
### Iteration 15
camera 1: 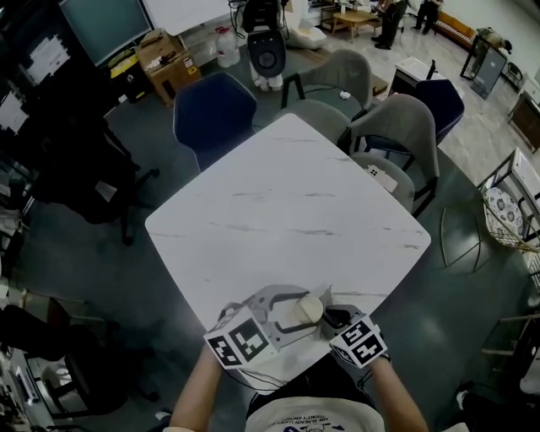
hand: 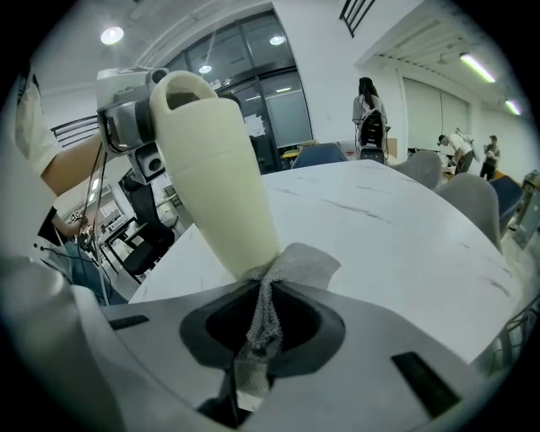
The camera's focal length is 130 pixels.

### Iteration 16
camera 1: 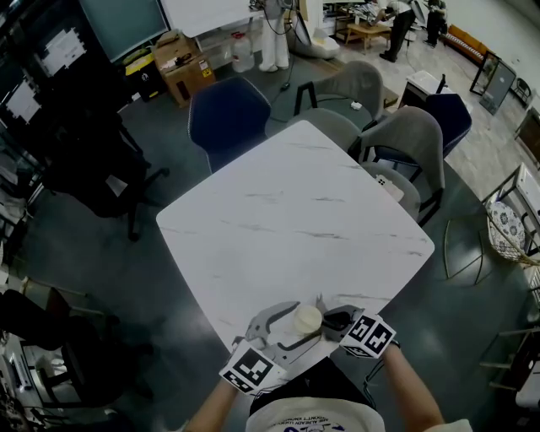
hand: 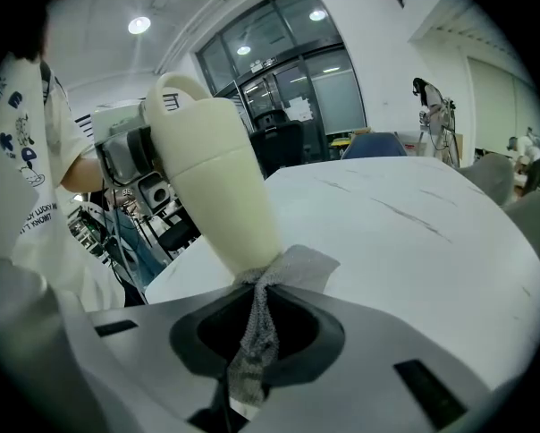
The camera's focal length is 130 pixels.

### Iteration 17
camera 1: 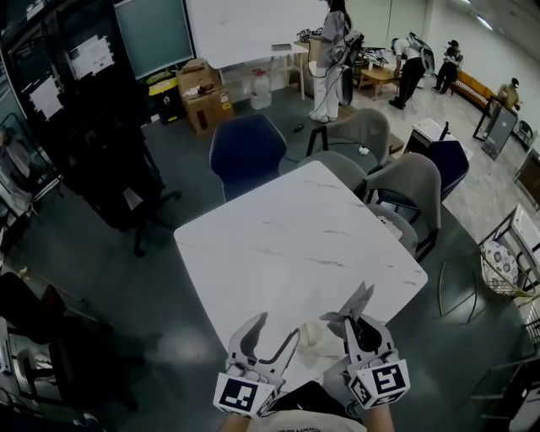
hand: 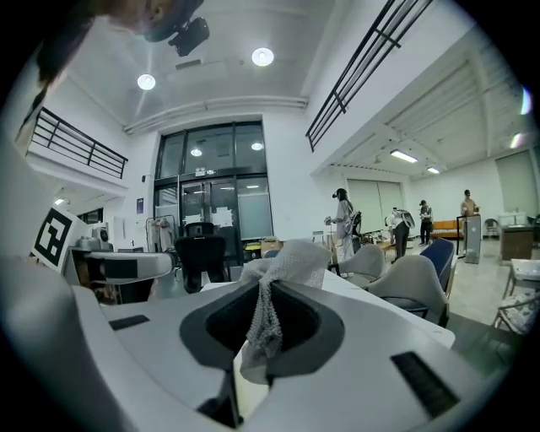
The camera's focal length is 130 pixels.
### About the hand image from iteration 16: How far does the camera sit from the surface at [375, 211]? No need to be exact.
207 mm

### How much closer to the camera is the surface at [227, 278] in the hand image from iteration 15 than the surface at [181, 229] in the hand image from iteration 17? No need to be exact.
2877 mm

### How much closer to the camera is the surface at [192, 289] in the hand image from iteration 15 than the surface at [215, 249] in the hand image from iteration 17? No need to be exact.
1017 mm

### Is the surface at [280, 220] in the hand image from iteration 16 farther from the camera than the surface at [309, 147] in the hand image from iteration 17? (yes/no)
no

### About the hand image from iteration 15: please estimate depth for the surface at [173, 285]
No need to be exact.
177 mm

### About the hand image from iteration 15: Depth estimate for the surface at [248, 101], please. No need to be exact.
2266 mm

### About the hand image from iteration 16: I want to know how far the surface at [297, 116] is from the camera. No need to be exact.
2540 mm

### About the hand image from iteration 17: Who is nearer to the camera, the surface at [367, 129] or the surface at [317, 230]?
the surface at [367, 129]

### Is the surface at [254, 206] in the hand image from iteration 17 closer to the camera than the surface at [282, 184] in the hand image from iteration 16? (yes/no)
no

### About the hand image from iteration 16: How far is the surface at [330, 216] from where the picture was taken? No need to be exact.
235 mm

